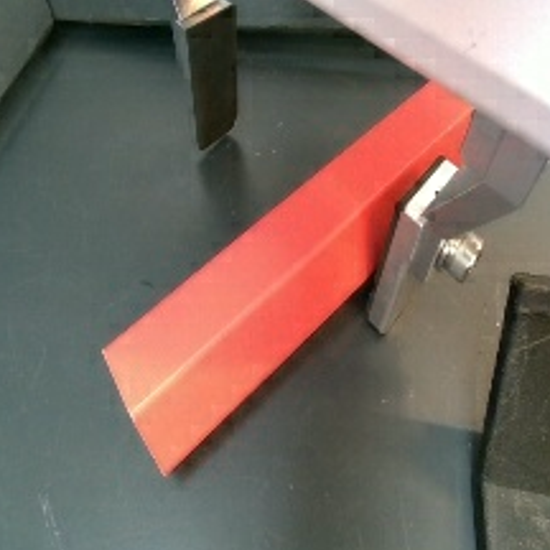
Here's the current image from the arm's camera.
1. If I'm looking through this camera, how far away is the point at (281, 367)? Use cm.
About 12.7 centimeters.
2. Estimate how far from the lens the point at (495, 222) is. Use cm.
About 14.9 centimeters.
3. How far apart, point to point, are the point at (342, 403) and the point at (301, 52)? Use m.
About 0.140 meters.
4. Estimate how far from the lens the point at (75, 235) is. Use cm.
About 15.5 centimeters.
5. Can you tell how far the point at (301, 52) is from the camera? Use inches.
About 8.0 inches.
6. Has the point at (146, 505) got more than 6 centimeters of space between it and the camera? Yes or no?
Yes.
